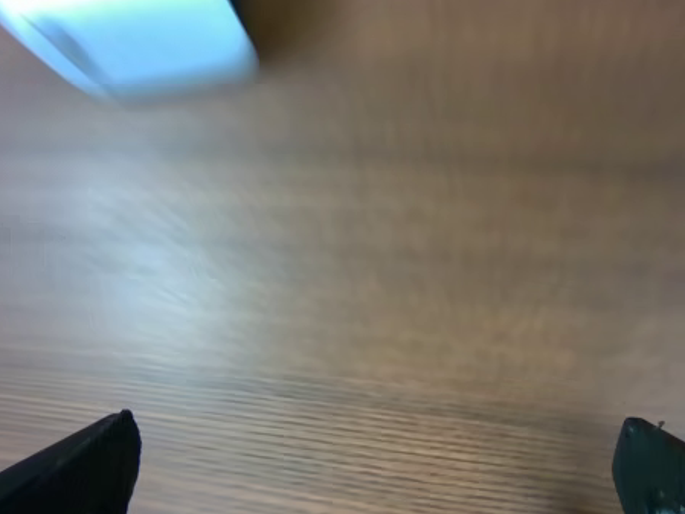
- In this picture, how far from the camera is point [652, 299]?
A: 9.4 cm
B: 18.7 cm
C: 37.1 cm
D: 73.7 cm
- B: 18.7 cm
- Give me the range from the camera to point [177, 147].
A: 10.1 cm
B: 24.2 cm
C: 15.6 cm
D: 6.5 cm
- B: 24.2 cm
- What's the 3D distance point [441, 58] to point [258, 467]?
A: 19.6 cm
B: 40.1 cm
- A: 19.6 cm
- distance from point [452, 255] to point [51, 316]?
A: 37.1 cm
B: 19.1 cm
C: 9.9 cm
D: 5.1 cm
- B: 19.1 cm
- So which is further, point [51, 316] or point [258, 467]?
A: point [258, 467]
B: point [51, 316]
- B: point [51, 316]
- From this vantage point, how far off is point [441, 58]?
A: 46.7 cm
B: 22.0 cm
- B: 22.0 cm
